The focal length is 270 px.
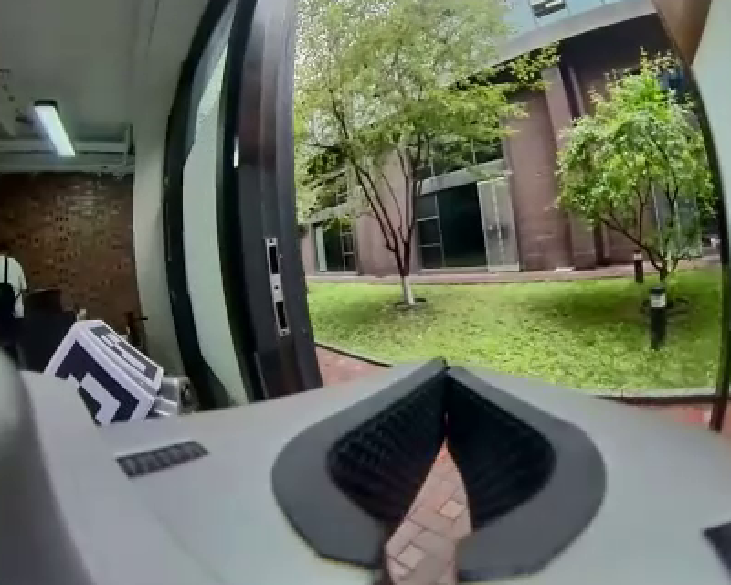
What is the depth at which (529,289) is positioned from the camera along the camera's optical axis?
14.177ft

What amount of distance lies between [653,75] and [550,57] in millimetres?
1606

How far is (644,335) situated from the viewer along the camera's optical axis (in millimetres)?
1710

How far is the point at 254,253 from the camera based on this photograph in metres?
0.439

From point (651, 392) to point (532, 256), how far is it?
219.03 inches

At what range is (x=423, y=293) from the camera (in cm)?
572.2

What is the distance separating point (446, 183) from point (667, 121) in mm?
6519

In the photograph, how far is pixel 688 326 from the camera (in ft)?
4.778

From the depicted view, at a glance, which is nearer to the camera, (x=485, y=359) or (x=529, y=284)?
(x=485, y=359)

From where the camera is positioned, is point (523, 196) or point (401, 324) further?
point (523, 196)

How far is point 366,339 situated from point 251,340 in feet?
10.893

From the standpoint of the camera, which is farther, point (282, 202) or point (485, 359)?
point (485, 359)

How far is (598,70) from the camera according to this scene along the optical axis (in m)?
3.235

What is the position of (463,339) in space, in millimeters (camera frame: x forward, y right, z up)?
(3009, 1076, -561)

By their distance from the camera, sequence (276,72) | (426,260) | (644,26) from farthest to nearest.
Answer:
(426,260)
(644,26)
(276,72)

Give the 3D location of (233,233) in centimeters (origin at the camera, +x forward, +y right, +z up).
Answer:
(43.9, -21.8, 8.7)

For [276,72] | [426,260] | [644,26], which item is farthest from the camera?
[426,260]

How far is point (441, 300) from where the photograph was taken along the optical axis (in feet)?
16.090

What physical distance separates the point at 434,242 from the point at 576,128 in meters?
6.112

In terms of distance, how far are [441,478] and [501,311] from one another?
2824 mm

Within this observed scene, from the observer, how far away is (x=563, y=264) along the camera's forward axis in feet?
17.377

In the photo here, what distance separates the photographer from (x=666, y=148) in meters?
1.273

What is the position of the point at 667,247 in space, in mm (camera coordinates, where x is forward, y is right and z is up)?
(1803, 3226, 281)
